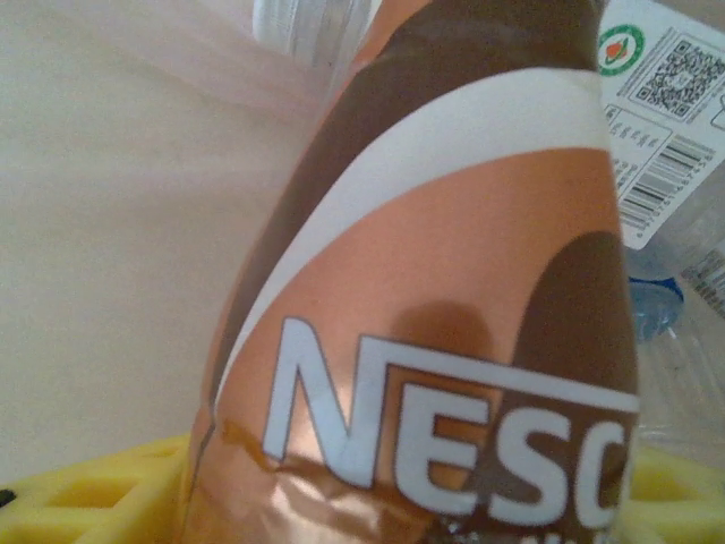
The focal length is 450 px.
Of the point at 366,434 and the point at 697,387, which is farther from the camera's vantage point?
the point at 697,387

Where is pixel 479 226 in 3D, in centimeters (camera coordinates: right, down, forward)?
(1.6, -0.6, 5.8)

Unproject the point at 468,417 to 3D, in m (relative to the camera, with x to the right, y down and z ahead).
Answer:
(0.014, 0.018, 0.054)

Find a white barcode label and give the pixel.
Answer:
(663, 124)

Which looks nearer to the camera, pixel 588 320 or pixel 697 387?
pixel 588 320

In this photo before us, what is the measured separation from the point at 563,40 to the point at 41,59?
0.335 meters

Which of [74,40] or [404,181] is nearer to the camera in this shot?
[404,181]

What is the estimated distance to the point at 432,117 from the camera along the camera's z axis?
63 mm

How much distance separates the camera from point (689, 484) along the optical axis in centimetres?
6.2

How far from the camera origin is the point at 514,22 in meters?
0.063

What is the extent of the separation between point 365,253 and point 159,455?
2.04 inches

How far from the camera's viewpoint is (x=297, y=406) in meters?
0.058

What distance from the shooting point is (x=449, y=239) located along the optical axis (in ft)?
0.191

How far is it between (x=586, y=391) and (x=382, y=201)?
0.117ft

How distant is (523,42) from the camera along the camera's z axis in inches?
2.50

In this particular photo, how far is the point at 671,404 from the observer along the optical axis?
241mm

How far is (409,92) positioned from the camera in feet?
0.214
